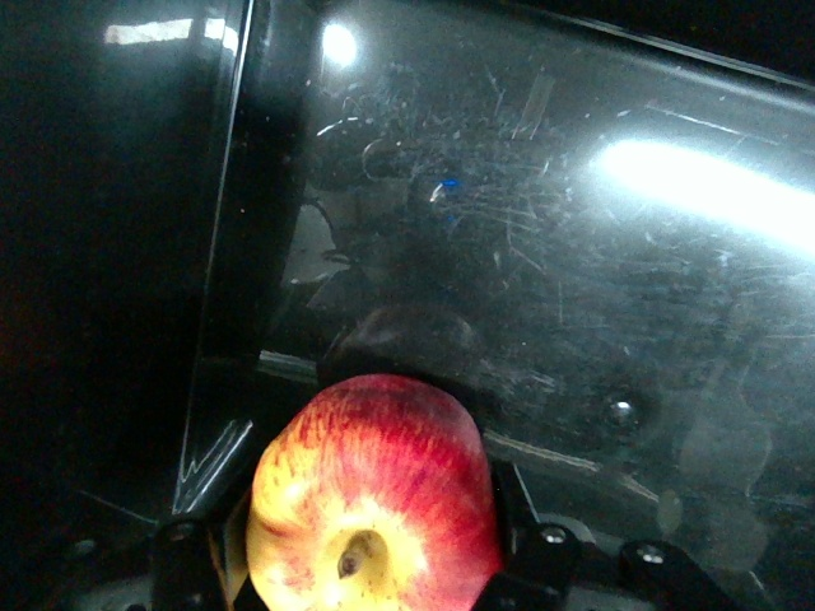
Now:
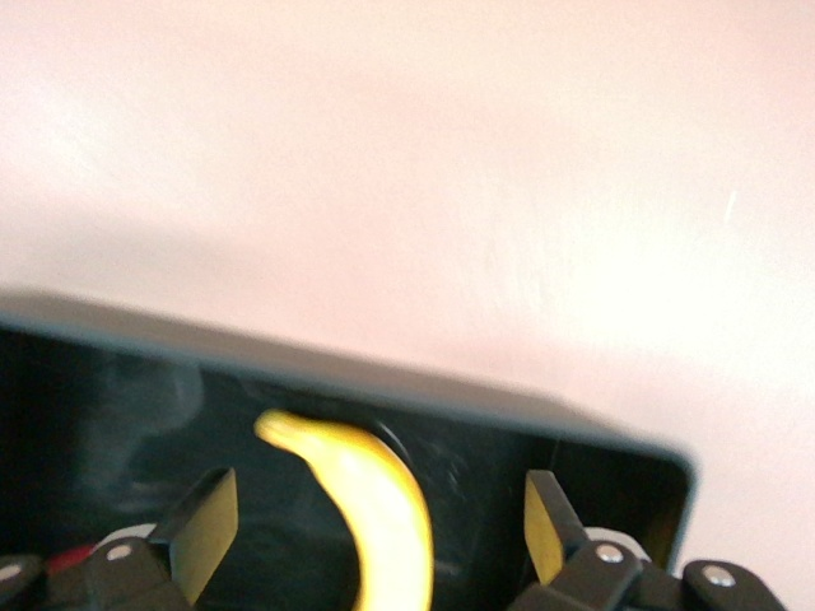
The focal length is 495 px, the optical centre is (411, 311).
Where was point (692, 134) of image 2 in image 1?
out of view
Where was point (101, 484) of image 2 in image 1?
[372, 293]
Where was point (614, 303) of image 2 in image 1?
out of view
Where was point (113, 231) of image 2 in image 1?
out of view
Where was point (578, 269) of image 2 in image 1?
out of view
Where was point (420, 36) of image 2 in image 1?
out of view
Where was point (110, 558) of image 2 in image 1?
on the gripper
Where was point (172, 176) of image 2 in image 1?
out of view
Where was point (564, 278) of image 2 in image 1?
out of view
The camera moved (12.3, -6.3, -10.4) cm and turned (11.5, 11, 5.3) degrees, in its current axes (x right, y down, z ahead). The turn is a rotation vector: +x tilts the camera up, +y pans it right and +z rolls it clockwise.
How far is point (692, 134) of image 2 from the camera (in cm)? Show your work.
Match in image 1: out of view, so can't triangulate
Depth by eye ≈ 27.3 cm
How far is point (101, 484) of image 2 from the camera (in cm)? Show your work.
Match in image 1: (372, 293)
Lens distortion: small
With the camera's turn undone = (372, 293) rotated by (-11.5, -11, -5.3) degrees = (275, 403)
Parallax in x = 275 - 101 = 174 px
Pixels from centre = 275 - 411 = -136 px
Depth = (focal length * move right - pixels from centre * move ahead) / parallax = (495 * 12.3 - (-136) * (-10.4)) / 174 = (6088.5 - 1414.4) / 174 = 4674.1 / 174 = 26.9 cm
